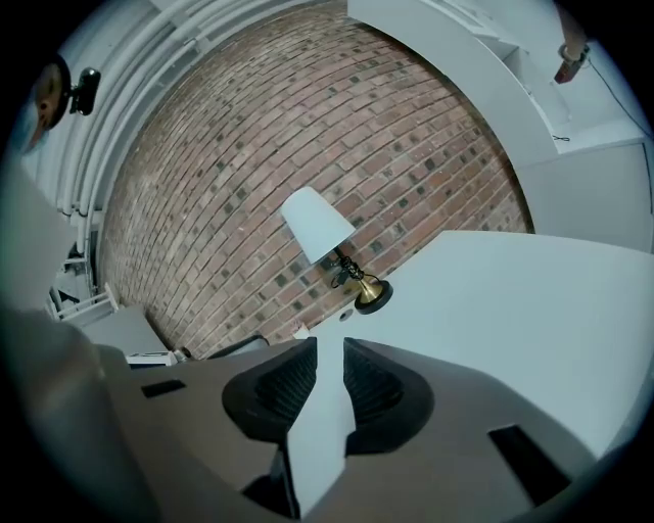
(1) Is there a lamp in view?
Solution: yes
